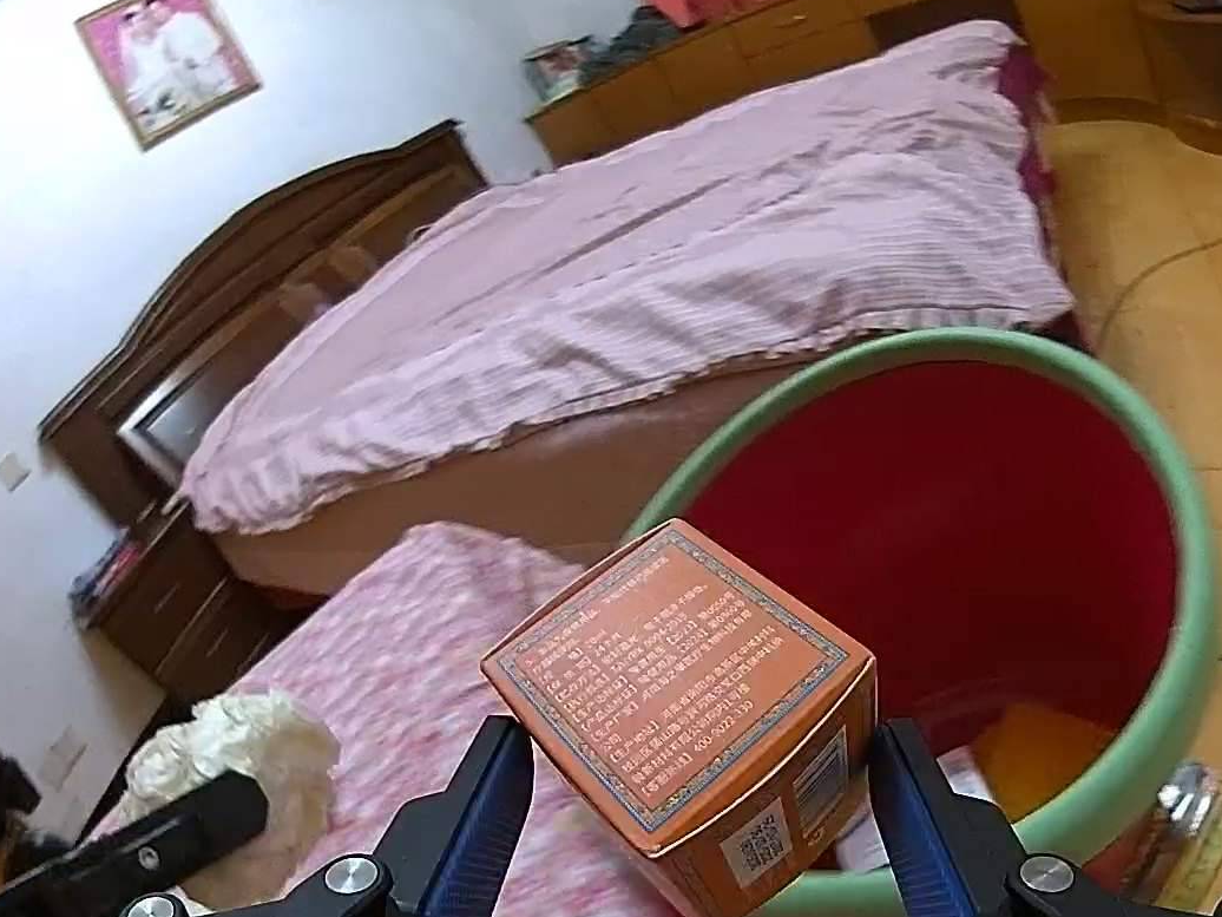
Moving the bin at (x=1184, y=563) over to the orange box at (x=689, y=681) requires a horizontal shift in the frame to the left.
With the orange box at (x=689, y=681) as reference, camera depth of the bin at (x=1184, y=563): farther.
